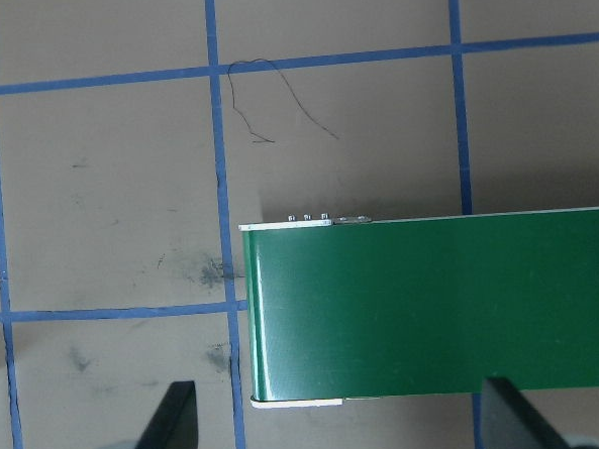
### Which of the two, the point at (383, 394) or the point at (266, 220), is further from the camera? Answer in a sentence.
I'd go with the point at (266, 220).

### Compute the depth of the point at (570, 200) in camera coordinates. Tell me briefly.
Maybe 455 mm.

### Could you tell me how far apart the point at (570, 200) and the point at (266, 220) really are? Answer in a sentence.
I'd say 300 mm.

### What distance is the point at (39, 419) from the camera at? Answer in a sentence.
The depth is 496 mm.

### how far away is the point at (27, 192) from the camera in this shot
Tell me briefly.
Looks like 489 mm.

